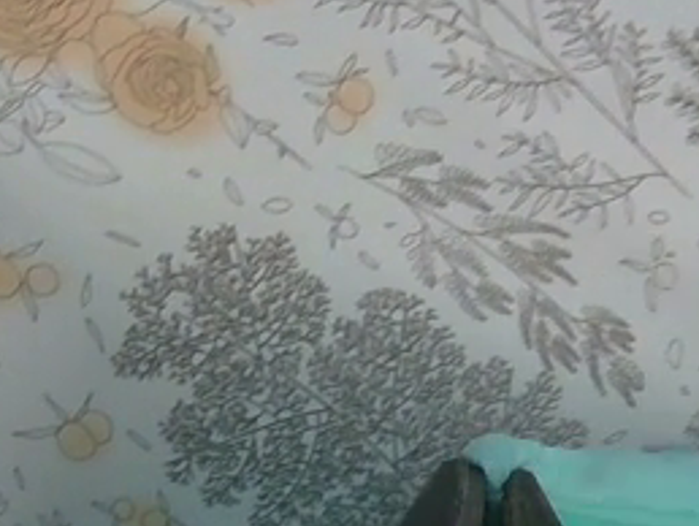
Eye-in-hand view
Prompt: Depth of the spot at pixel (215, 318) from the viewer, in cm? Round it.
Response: 30 centimeters

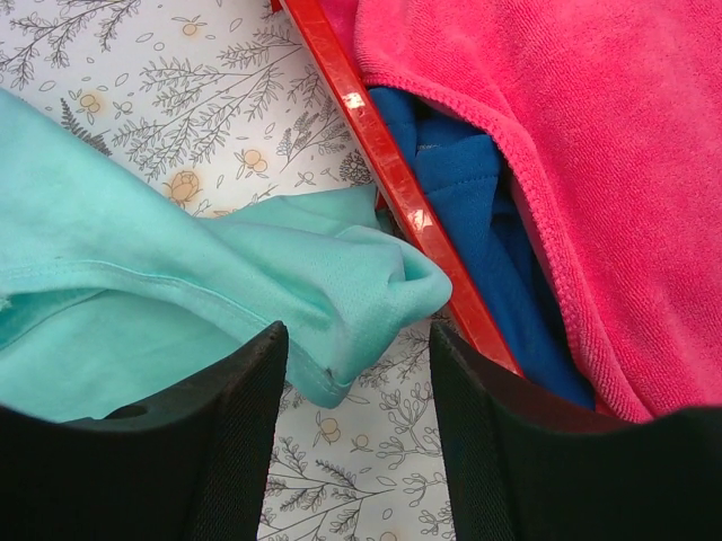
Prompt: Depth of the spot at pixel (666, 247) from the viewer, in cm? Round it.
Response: 18 centimeters

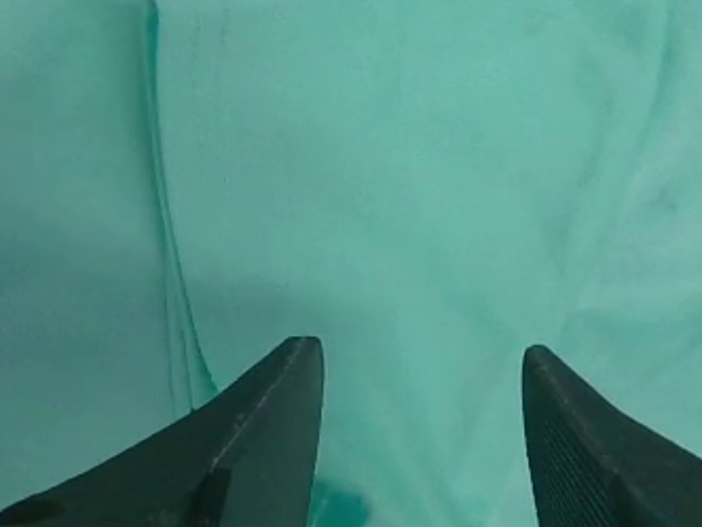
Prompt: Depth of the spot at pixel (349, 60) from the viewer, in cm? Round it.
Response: 22 centimeters

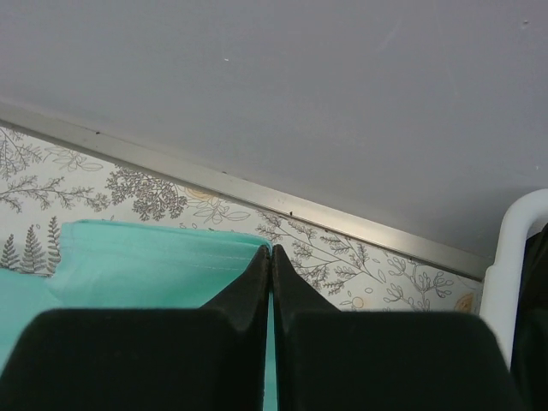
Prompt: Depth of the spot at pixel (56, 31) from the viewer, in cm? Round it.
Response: 23 centimeters

